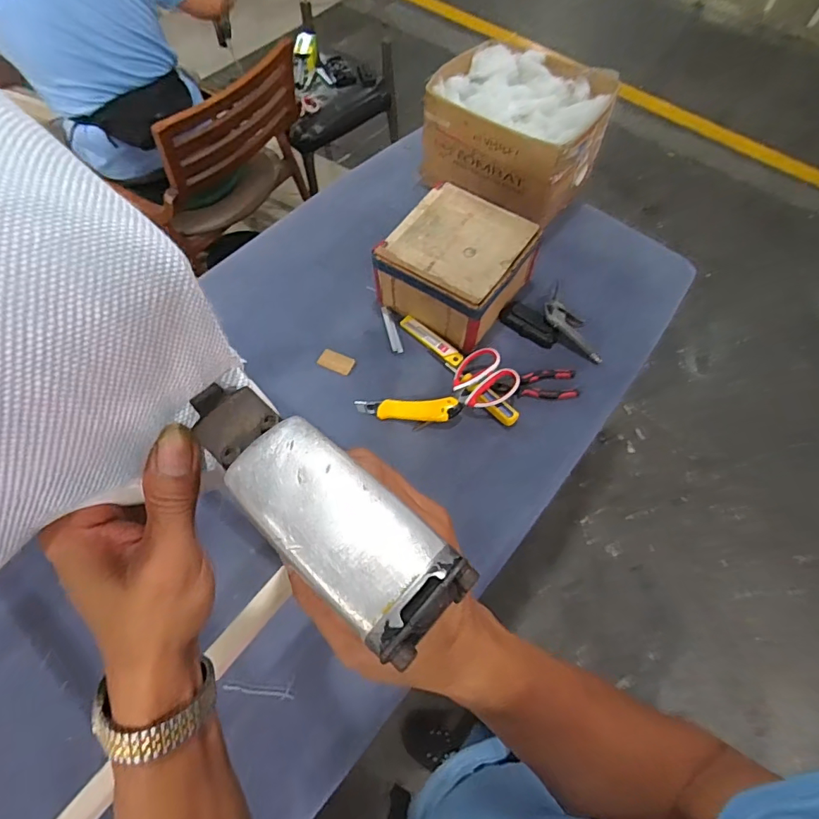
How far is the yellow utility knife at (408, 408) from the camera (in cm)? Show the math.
Edge pixels: (359, 411), (463, 406)
Physical span across the line of sight ~ 17.0 cm
Span in pixels = sqrt((463 - 359)**2 + (411 - 406)**2) = 104 px
Focal length ~ 480 px
Depth = focal length * physical span / span in pixels = 480 * 17.0 / 104 = 78.5 cm
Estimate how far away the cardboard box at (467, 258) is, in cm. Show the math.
Edge pixels: (391, 232), (515, 296)
Physical span across the line of sight ~ 25.1 cm
Span in pixels = sqrt((515 - 391)**2 + (296 - 232)**2) = 140 px
Depth = focal length * physical span / span in pixels = 480 * 25.1 / 140 = 86.1 cm
